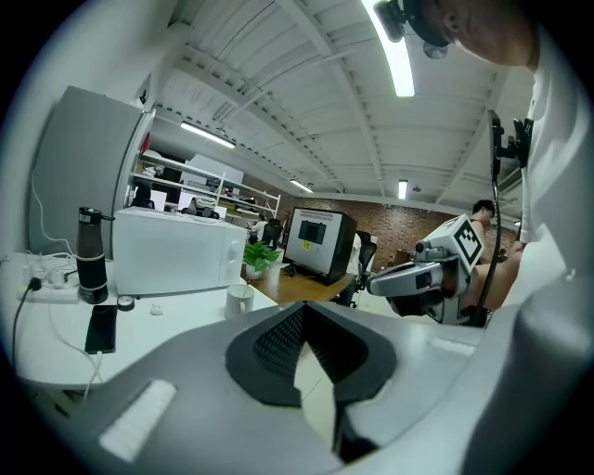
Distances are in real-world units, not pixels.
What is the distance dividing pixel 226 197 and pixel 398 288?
12.032 feet

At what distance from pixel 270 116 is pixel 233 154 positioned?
205.4 centimetres

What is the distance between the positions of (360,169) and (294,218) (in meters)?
3.307

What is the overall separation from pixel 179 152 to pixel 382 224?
6.728 m

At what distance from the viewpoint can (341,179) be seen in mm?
4411

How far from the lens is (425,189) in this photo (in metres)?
3.223

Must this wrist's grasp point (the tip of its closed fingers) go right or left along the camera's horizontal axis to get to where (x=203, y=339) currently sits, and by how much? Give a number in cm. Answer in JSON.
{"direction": "left", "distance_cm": 5.4}

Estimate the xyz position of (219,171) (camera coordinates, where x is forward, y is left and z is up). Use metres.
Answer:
(3.886, 2.560, 2.084)

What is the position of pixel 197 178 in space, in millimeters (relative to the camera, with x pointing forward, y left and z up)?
(3770, 3324, 1877)

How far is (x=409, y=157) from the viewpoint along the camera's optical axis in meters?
2.229

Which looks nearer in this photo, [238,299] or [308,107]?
[238,299]

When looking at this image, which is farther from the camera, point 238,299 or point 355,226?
point 355,226

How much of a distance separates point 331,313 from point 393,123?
9.052 feet

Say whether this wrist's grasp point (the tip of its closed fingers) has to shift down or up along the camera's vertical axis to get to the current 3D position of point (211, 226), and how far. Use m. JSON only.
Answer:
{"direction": "up", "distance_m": 0.086}

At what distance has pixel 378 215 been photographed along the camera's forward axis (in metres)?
4.391

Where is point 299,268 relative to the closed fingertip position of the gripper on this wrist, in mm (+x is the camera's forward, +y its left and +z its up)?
(940, 12, -193)

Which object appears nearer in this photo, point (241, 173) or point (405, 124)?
point (405, 124)

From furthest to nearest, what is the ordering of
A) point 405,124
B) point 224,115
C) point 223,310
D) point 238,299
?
point 224,115, point 405,124, point 223,310, point 238,299

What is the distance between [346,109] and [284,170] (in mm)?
3237

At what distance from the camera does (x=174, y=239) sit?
34.5 cm

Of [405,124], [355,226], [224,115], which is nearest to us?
[355,226]

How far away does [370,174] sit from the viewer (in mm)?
3529

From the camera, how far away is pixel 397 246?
401.0 cm

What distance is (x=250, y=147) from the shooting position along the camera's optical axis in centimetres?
332.2

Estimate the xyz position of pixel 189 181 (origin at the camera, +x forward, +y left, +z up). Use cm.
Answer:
(350.0, 337.5, 169.1)

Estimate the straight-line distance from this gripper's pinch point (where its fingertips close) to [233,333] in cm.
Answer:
6.7

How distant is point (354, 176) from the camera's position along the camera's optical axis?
3.952 meters
